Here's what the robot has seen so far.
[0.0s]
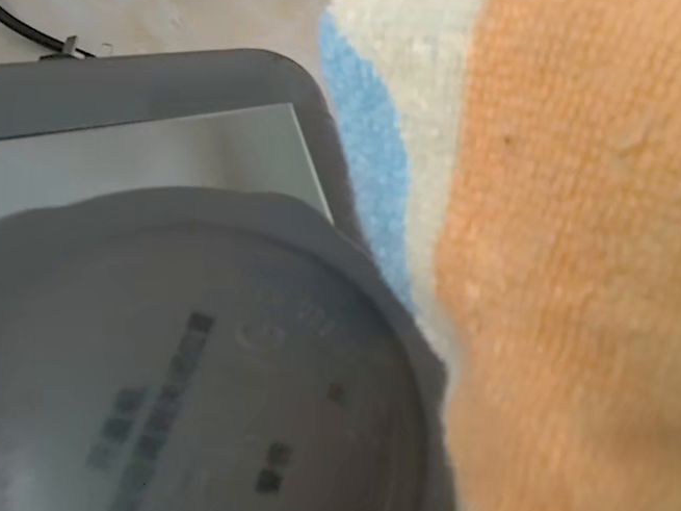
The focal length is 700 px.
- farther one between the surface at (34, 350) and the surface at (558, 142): the surface at (34, 350)
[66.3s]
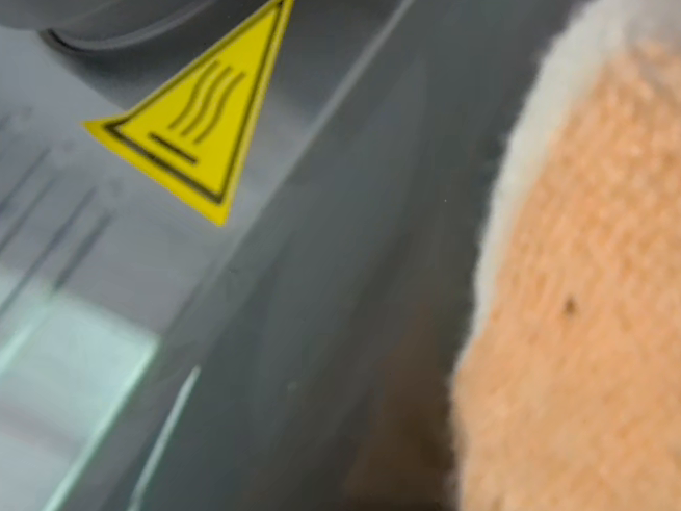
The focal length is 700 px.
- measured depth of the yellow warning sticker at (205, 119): 9 cm
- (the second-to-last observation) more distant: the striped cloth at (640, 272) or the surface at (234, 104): the surface at (234, 104)
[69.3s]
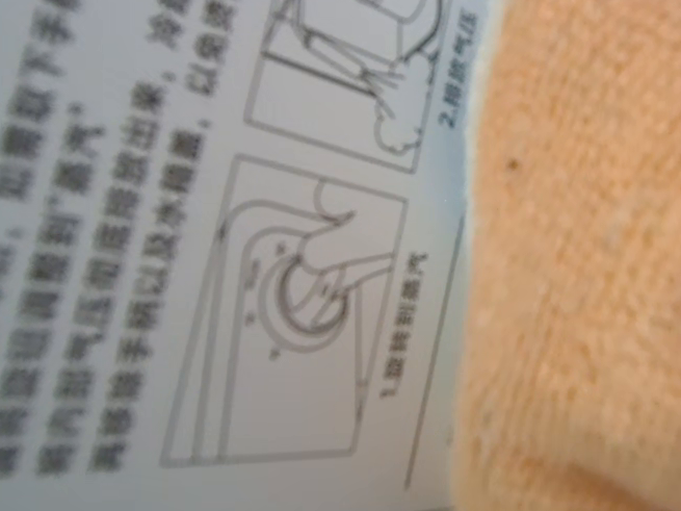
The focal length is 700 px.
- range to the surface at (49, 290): 7 cm
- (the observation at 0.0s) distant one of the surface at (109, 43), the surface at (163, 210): the surface at (109, 43)
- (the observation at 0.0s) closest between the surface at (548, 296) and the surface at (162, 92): the surface at (548, 296)
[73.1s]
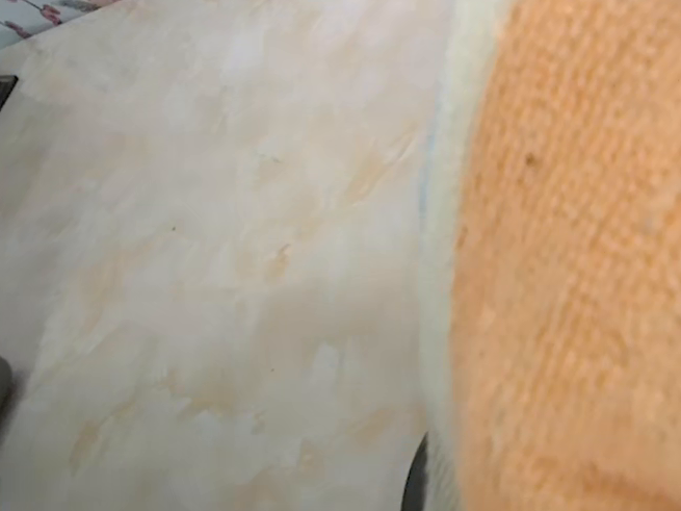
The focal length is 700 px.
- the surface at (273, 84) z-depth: 36 cm
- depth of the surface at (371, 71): 30 cm
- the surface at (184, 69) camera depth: 43 cm
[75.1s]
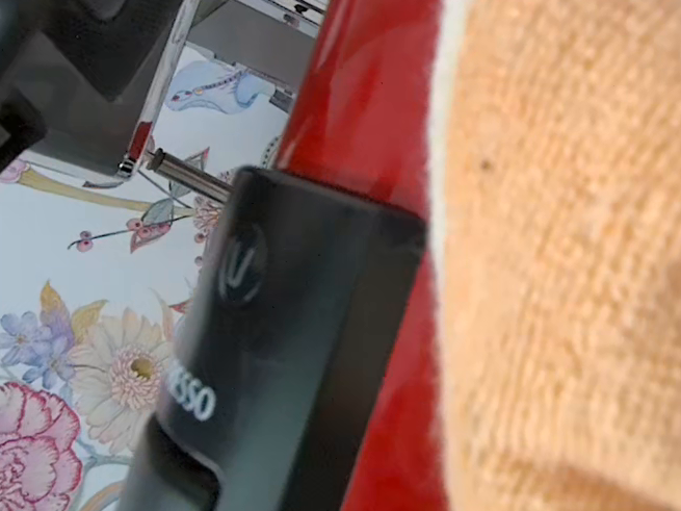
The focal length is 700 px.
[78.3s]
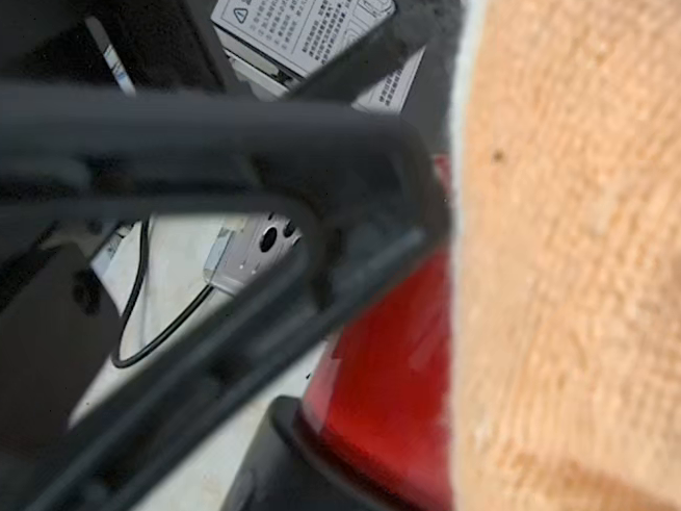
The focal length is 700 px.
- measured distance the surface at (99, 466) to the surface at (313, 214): 4 cm
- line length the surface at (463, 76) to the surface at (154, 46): 12 cm
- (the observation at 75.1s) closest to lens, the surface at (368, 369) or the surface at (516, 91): the surface at (516, 91)
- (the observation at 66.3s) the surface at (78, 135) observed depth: 11 cm
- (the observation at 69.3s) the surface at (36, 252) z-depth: 7 cm
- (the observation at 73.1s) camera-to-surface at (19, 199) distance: 52 cm
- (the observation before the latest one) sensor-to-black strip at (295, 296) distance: 12 cm
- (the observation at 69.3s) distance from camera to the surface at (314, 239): 8 cm
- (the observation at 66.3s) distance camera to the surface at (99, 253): 10 cm
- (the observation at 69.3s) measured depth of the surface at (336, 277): 8 cm
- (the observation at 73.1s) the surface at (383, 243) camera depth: 26 cm
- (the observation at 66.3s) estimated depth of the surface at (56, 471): 9 cm
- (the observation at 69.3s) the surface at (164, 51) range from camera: 7 cm
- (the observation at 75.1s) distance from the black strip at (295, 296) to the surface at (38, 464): 79 cm
